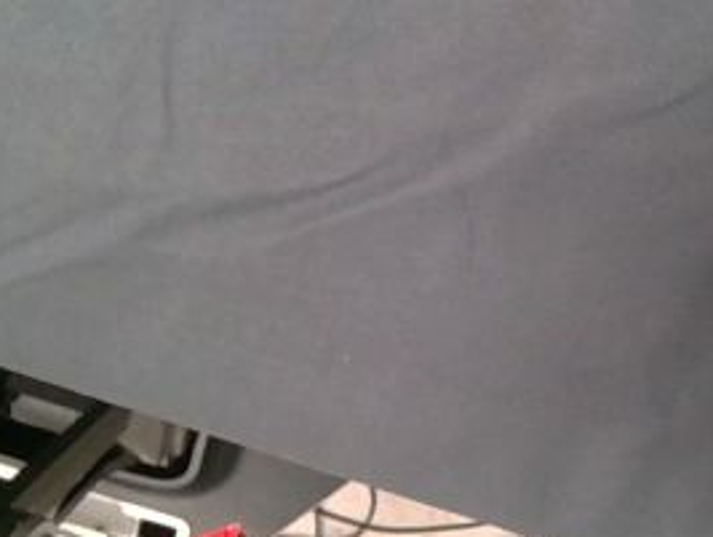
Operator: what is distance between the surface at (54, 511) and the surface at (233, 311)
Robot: My estimate is 20.1 inches.
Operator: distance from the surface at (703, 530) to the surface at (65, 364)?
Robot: Just about 7.2 inches.
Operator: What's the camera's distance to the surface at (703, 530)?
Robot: 11.0 inches or so.
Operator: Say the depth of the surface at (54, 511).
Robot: The depth is 28.7 inches.
